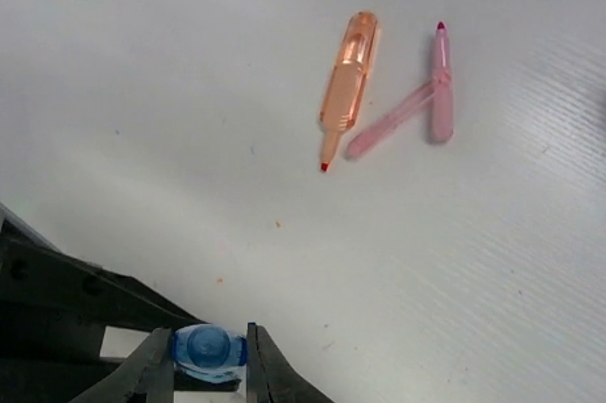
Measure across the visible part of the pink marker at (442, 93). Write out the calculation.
Real size ≈ 8.0 cm
Edge pixels: (442, 142), (444, 24)
Size in pixels = √((444 - 442)² + (142 - 24)²) = 118 px
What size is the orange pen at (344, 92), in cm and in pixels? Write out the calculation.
Real size ≈ 11.8 cm
Edge pixels: (321, 169), (369, 12)
Size in pixels = √((369 - 321)² + (169 - 12)²) = 164 px
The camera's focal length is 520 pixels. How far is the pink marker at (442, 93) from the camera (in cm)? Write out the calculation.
Depth = focal length × real size / size in pixels = 520 × 8.0 / 118 = 35.3 cm
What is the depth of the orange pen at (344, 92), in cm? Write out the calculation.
Depth = focal length × real size / size in pixels = 520 × 11.8 / 164 = 37.4 cm
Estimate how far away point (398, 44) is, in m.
0.380
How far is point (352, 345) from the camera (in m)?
0.411
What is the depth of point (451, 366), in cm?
38.4
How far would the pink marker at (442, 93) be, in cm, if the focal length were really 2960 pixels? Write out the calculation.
Depth = focal length × real size / size in pixels = 2960 × 8.0 / 118 = 200.7 cm
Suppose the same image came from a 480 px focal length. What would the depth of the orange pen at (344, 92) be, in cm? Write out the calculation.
Depth = focal length × real size / size in pixels = 480 × 11.8 / 164 = 34.5 cm
